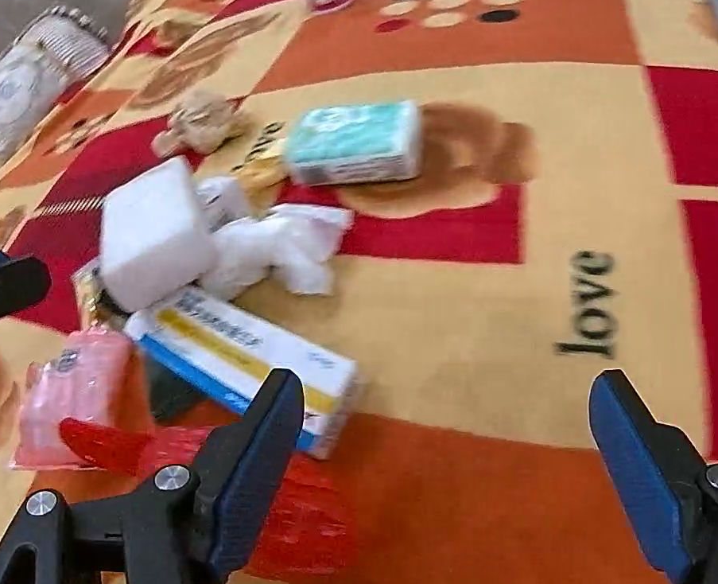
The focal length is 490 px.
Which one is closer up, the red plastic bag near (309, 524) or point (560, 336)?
The red plastic bag near (309, 524)

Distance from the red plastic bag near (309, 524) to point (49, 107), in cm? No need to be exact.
111 centimetres

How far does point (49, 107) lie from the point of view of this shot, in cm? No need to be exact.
88 centimetres

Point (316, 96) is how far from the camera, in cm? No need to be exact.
37 centimetres

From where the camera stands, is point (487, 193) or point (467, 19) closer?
Point (487, 193)

